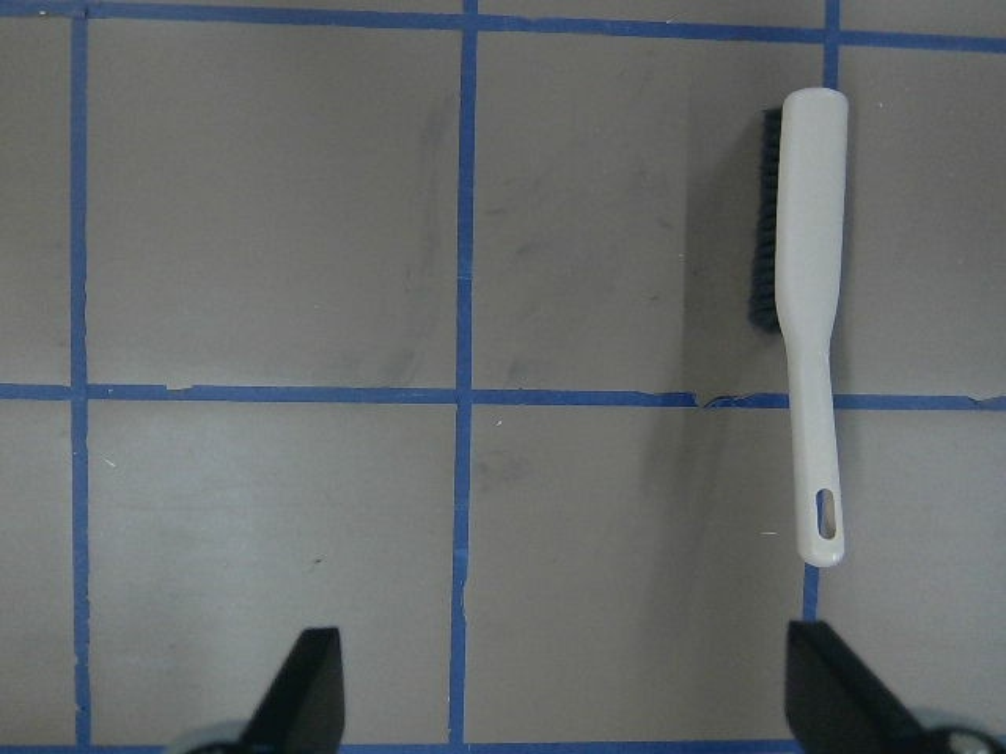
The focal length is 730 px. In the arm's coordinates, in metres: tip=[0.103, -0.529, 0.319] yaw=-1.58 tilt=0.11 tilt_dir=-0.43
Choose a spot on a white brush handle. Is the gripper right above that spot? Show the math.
White brush handle: at (815, 113)
Spot straight below the gripper: (506, 467)
Offset right in the picture ~ 0.182 m
Offset up in the picture ~ 0.212 m
Picture right, in the arm's axes = (cos(yaw), sin(yaw)) = (cos(-1.58), sin(-1.58)) = (-0.009, -1.000)
Picture up, in the arm's axes = (-sin(yaw), cos(yaw)) = (1.000, -0.009)
Move = offset right * picture right + offset up * picture up = 0.182 * (-0.009, -1.000) + 0.212 * (1.000, -0.009) = (0.210, -0.184) m
New position = tip + move = (0.103, -0.529) + (0.210, -0.184) = (0.313, -0.713) m
Length of the move = sqrt(0.210**2 + (-0.184)**2) = 0.279 m
Lined up (within 0.02 m)? 0.279 >= 0.02, so no
